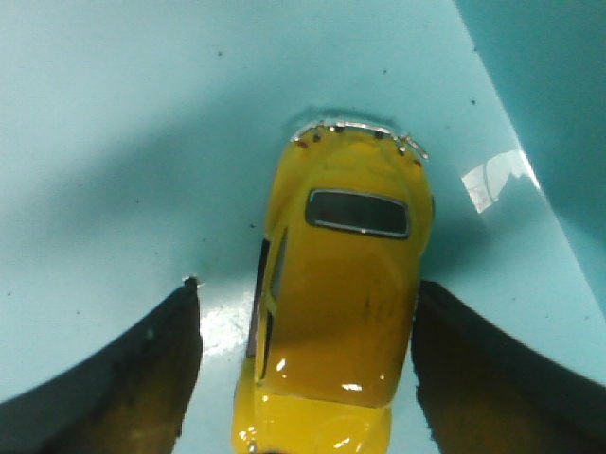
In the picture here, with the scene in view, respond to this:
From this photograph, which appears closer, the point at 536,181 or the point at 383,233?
the point at 383,233

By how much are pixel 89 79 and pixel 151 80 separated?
0.059 ft

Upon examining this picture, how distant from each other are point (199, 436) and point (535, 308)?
0.118 meters

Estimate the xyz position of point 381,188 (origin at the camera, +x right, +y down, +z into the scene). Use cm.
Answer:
(1.9, -0.5, 11.7)

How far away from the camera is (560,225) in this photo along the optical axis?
5.84 inches

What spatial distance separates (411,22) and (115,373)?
11.9cm

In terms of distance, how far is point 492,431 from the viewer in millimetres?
74

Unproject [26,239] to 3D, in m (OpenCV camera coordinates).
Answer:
(-0.086, 0.010, 0.145)

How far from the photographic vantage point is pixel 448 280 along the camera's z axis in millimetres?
150

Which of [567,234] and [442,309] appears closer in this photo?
[442,309]

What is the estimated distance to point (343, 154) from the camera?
0.395ft

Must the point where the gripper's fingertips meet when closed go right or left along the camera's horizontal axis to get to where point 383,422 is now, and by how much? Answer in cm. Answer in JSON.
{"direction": "right", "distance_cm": 2.1}

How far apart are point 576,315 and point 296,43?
0.408 ft

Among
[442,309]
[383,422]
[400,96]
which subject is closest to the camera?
[442,309]

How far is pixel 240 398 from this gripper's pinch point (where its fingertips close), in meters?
0.035

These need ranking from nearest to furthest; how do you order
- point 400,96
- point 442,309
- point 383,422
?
point 442,309
point 383,422
point 400,96

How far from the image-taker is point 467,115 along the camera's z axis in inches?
5.60

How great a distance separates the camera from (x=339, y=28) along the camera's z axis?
137 millimetres

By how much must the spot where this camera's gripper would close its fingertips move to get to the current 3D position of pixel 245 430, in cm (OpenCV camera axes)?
(-1.6, 2.9, 1.4)

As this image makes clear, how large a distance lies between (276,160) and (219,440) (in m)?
0.095

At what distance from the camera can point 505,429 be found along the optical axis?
0.069m

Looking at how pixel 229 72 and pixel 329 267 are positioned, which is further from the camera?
pixel 229 72

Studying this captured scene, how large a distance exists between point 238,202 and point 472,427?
0.292ft

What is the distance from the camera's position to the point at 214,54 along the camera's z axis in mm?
137

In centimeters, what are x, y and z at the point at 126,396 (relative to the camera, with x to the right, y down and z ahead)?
(-2.7, 2.9, 7.2)

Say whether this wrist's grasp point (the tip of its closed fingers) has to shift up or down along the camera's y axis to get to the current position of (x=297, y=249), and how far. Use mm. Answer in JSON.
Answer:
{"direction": "up", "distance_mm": 23}

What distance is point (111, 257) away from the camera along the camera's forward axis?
5.78 inches
